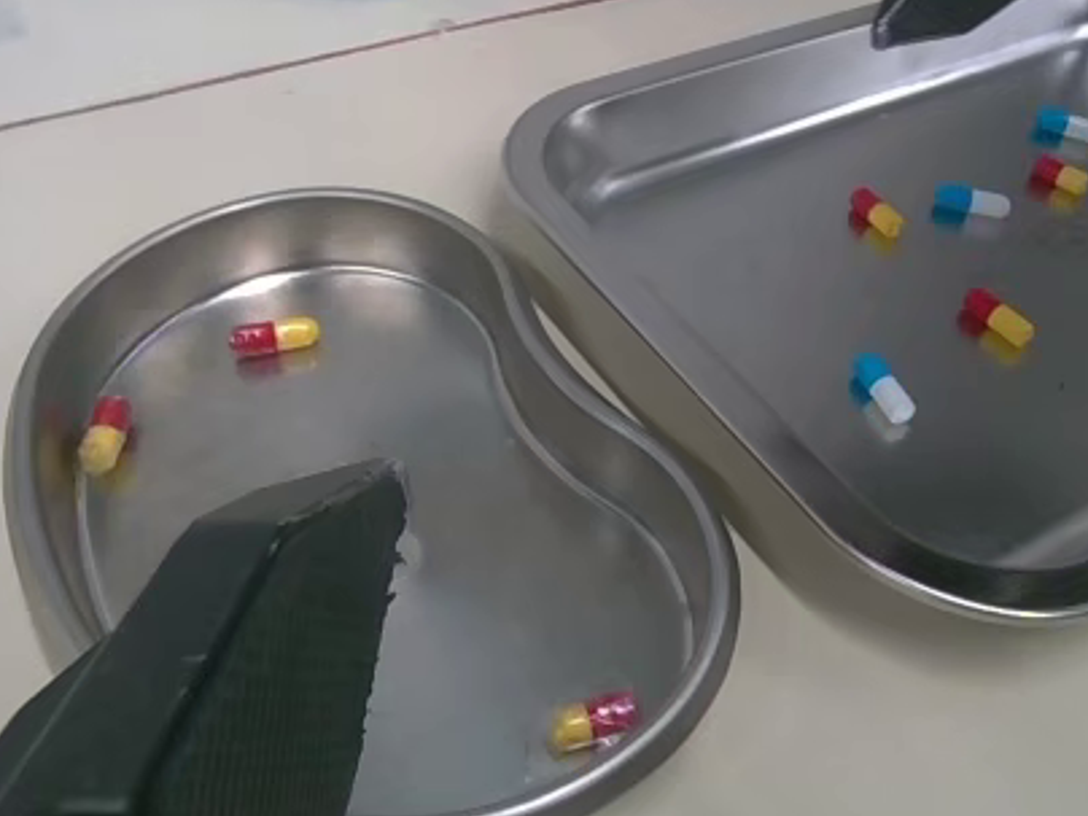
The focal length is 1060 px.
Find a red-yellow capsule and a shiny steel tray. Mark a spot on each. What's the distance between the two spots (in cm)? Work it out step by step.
Red-yellow capsule: pixel (273, 335), depth ~ 25.6 cm
Shiny steel tray: pixel (696, 254), depth ~ 30.0 cm
Offset in the image plane ~ 10.6 cm
Depth offset = 30.0 - 25.6 = 4.4 cm
Total distance = sqrt(offset in the image plane**2 + depth offset**2) = sqrt(10.6**2 + 4.4**2) = 11.5 cm
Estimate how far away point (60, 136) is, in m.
0.309
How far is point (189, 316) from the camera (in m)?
0.255
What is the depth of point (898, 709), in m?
0.201
